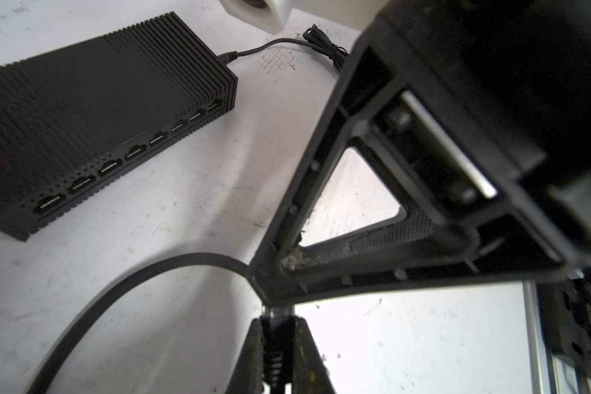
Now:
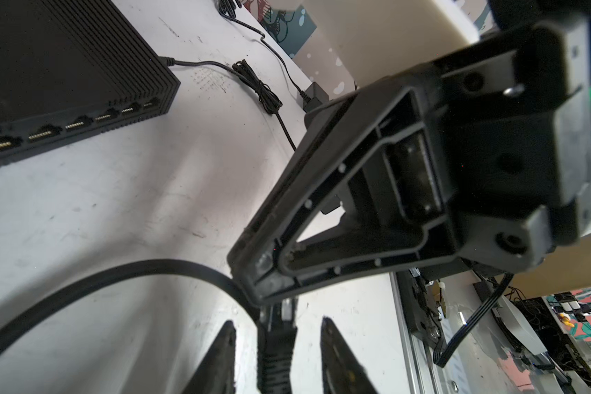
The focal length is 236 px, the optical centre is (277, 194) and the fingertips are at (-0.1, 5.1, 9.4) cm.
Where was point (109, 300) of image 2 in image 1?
[186, 281]
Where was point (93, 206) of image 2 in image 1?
[174, 204]
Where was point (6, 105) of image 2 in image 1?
[104, 138]
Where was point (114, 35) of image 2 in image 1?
[179, 50]
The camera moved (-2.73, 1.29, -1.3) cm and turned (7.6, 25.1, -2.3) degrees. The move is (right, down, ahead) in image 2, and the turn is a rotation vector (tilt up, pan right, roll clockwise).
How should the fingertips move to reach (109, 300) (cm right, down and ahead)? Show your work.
In image 1: (186, 281)
Lens distortion: small
Corrected for the turn = (186, 281) rotated by (-7.6, -25.1, 2.3) degrees = (9, 352)
Disparity in x = 9 − 109 = -100 px
Pixels from centre = 9 − 277 = -268 px
Depth = (focal length × move right − pixels from centre × move ahead) ÷ disparity = (236 × (-2.73) − (-268) × (-1.3)) ÷ (-100) = (-644.28 − 348.4) ÷ (-100) = -992.68 ÷ (-100) = 9.9 cm
Right of the camera ≈ -7.1 cm
Down from the camera ≈ 4.2 cm
From the fingertips = (right, down, depth) − fingertips = (-7.1, 4.2, 9.9) − (-0.1, 5.1, 9.4) = (-7.0, -0.9, 0.5) cm
If I closed now, would that point be between the fingertips? no
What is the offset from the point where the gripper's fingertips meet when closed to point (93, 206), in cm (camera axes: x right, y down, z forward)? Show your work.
In image 1: (174, 204)
Lens distortion: small
Corrected for the turn = (174, 204) rotated by (-7.6, -25.1, 2.3) degrees = (3, 238)
Disparity in x = 3 − 93 = -90 px
Pixels from centre = 3 − 277 = -274 px
Depth = (focal length × move right − pixels from centre × move ahead) ÷ disparity = (236 × (-2.73) − (-274) × (-1.3)) ÷ (-90) = (-644.28 − 356.2) ÷ (-90) = -1000.48 ÷ (-90) = 11.1 cm
Right of the camera = (x − centre x) × depth ÷ focal length = (93 − 277) × 11.1 ÷ 236 = -8.7 cm
Down from the camera = (y − centre y) × depth ÷ focal length = (206 − 194) × 11.1 ÷ 236 = 0.6 cm
From the fingertips = (right, down, depth) − fingertips = (-8.7, 0.6, 11.1) − (-0.1, 5.1, 9.4) = (-8.6, -4.5, 1.7) cm
If I closed now, would that point be between the fingertips? no
